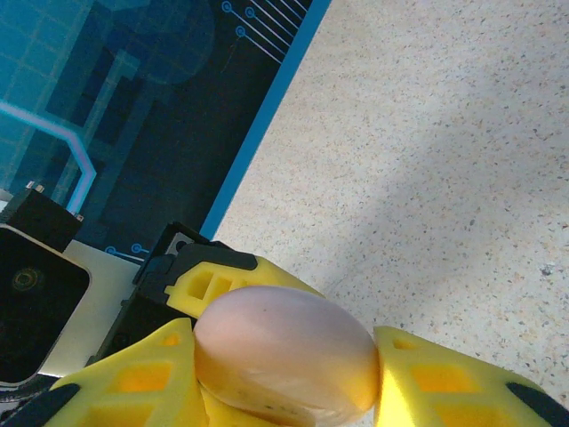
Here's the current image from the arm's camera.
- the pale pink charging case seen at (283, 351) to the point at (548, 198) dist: 0.263 meters
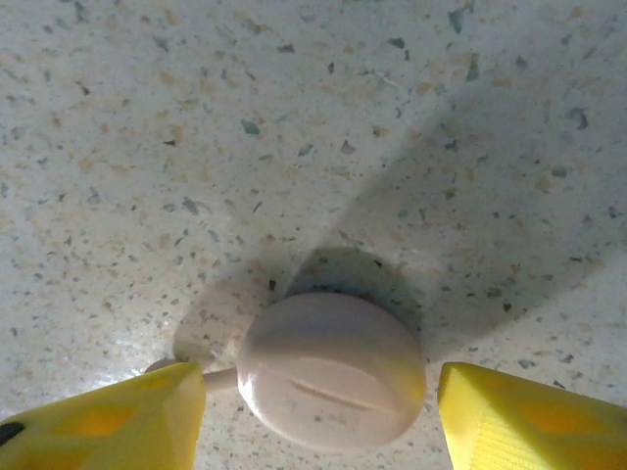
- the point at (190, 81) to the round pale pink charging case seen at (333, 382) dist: 0.074 meters
